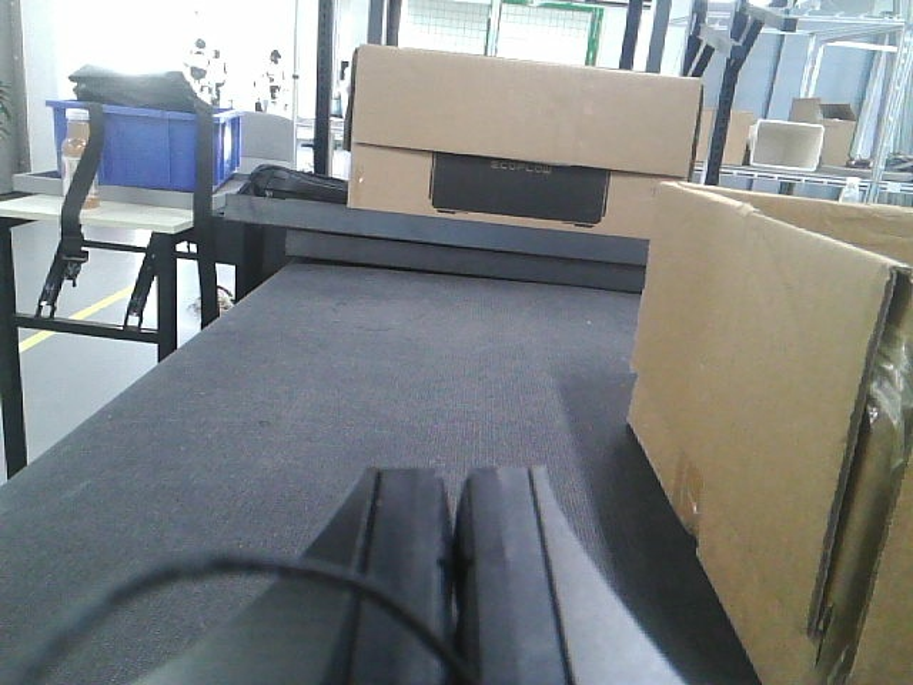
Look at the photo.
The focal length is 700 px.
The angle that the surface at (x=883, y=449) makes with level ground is 81°.
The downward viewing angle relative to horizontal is 18°.
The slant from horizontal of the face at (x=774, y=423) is 88°.
